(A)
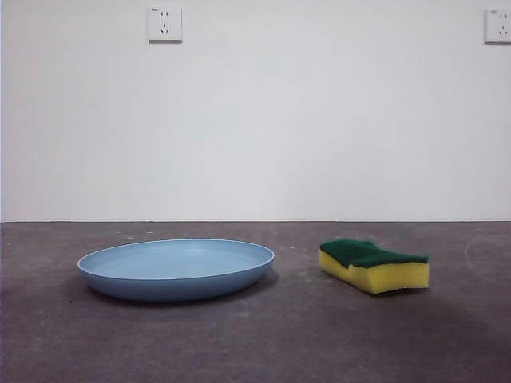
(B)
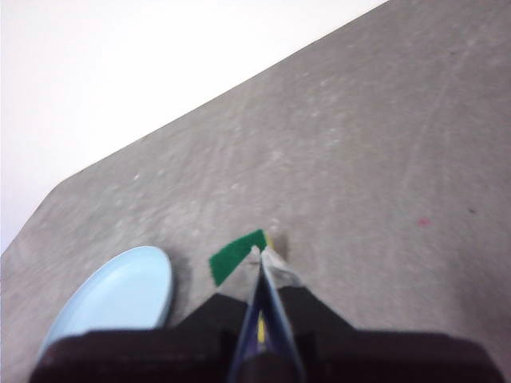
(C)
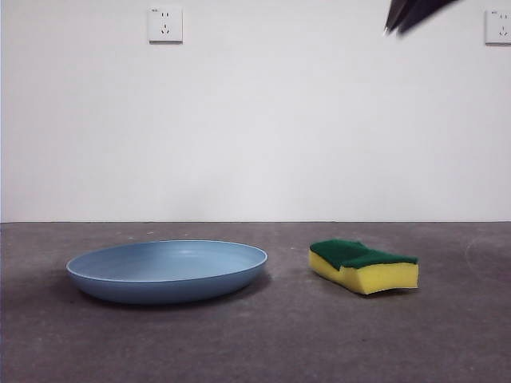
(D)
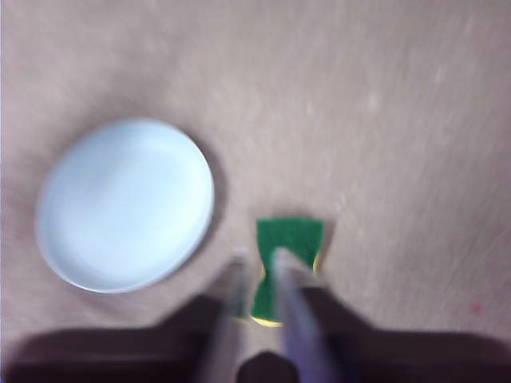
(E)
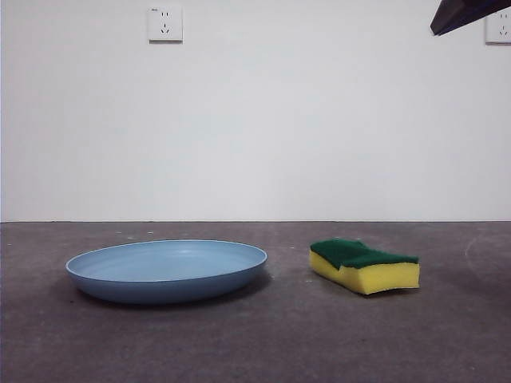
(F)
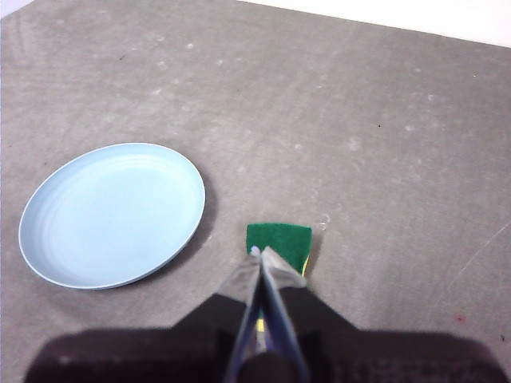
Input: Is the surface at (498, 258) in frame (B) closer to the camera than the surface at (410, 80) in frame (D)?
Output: yes
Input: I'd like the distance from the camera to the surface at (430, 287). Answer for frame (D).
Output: about 34.8 cm
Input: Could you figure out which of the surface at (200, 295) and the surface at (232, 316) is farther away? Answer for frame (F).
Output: the surface at (200, 295)
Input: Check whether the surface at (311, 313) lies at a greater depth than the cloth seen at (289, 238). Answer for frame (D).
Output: no
